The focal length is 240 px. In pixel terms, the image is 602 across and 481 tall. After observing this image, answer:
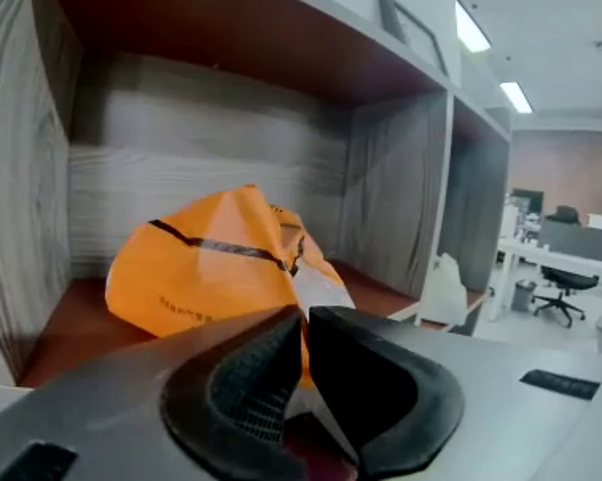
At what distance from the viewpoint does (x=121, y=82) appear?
14.6 cm

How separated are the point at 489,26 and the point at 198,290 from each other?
310.6 centimetres

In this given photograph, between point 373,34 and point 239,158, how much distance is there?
0.162 meters

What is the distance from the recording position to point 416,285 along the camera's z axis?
0.229 metres

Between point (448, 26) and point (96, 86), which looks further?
point (448, 26)

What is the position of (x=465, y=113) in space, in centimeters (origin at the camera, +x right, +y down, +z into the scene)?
(19.3, -13.8, 22.1)

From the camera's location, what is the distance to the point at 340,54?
0.141 meters

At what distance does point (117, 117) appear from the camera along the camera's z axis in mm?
155

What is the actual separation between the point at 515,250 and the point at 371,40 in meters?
2.394

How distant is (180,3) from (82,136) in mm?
138

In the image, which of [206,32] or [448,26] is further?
[448,26]

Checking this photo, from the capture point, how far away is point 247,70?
0.608 feet

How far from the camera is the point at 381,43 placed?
4.69 inches

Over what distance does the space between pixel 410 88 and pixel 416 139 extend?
5.0cm

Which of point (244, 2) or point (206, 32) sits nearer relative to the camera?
point (244, 2)

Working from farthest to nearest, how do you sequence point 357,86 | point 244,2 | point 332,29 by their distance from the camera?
point 357,86 → point 332,29 → point 244,2

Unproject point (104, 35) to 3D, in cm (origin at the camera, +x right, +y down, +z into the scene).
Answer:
(-15.0, -14.4, 10.7)

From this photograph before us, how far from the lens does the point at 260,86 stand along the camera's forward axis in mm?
210

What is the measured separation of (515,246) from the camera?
5.606 feet

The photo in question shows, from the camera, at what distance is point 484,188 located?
1.166 feet

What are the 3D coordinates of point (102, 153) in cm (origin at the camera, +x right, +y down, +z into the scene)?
(-16.8, -6.6, 15.9)

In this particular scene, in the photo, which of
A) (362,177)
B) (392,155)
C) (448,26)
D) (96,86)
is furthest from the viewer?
(448,26)

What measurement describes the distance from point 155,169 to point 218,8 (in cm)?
14.3
